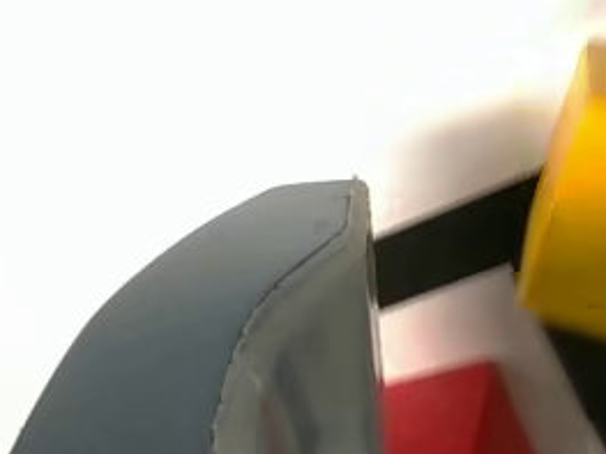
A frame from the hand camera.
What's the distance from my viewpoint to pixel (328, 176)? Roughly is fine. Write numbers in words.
eight inches
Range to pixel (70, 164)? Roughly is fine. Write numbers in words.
nine inches
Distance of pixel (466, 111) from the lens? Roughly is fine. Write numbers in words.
seven inches
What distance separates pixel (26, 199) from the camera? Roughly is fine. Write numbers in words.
nine inches
